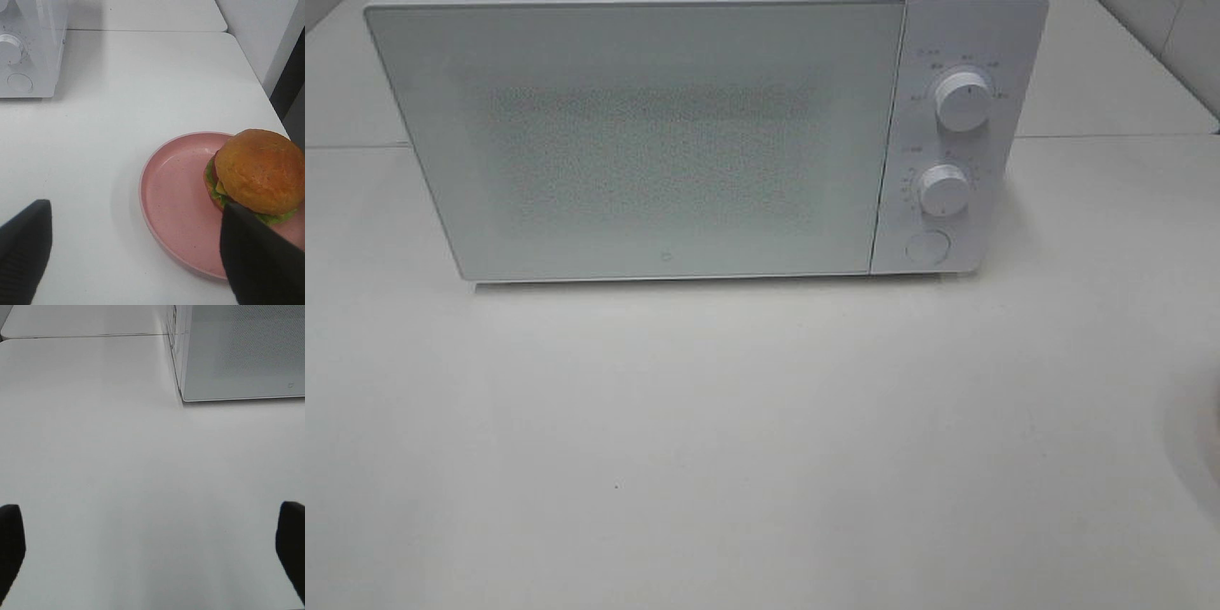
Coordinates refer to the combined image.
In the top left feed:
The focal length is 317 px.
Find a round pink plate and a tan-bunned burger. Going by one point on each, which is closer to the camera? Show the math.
Round pink plate: pixel (175, 203), depth: about 40.5 cm
Tan-bunned burger: pixel (262, 170), depth: about 33.0 cm
Compare the depths: 33.0 < 40.5
Answer: tan-bunned burger
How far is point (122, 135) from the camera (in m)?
0.485
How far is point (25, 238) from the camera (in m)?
0.090
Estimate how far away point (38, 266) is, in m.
0.104
